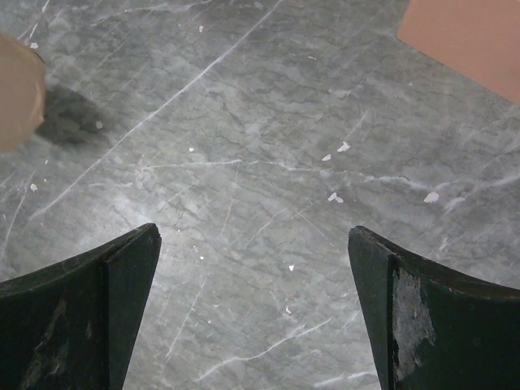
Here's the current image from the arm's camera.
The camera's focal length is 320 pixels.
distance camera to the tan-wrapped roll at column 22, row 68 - 24.2 centimeters
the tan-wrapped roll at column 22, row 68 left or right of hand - left
